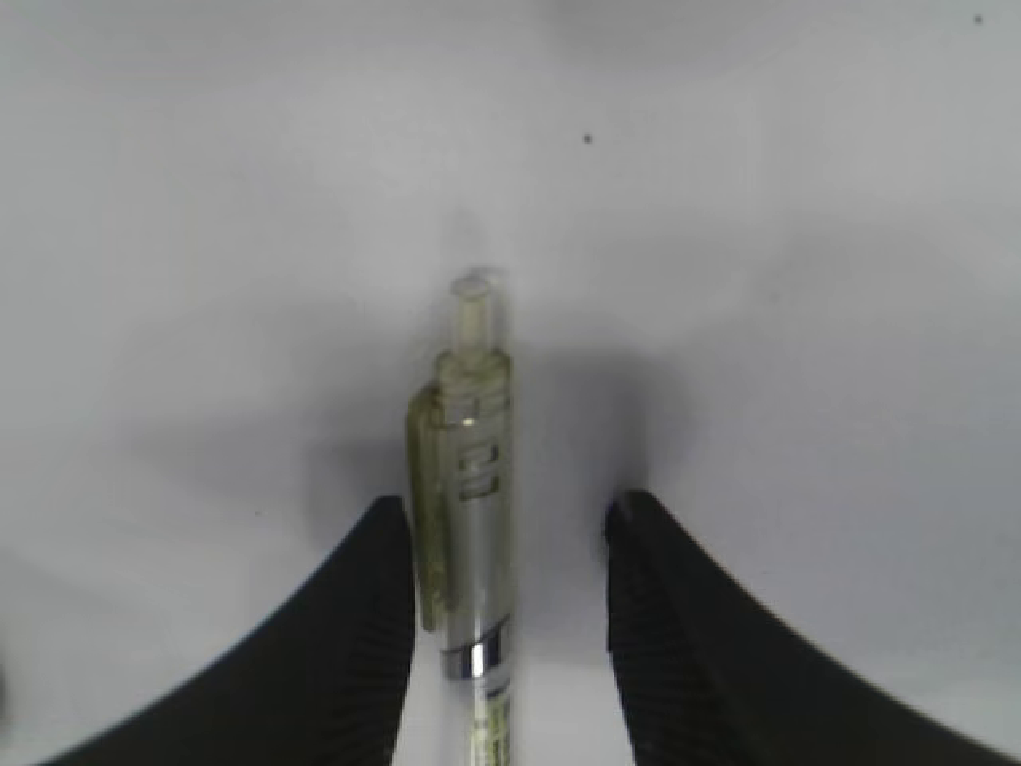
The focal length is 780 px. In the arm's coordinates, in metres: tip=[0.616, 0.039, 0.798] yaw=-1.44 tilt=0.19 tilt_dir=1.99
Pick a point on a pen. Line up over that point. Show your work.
Pen: at (469, 527)
Spot straight below the gripper: (505, 516)
Error right in the image ≈ -0.005 m
Error up in the image ≈ 0.004 m
Image right, in the arm's axes = (cos(yaw), sin(yaw)) = (cos(-1.44), sin(-1.44)) = (0.130, -0.991)
Image up, in the arm's axes = (-sin(yaw), cos(yaw)) = (0.991, 0.130)
Move = error right × image right + error up × image up = -0.005 × (0.130, -0.991) + 0.004 × (0.991, 0.130) = (0.003, 0.005) m
Target = tip + move = (0.616, 0.039) + (0.003, 0.005) = (0.619, 0.044) m
Distance to move = √(0.003² + 0.005²) = 0.006 m
Lined up to begin with (within 0.02 m)? 0.006 < 0.02, so yes
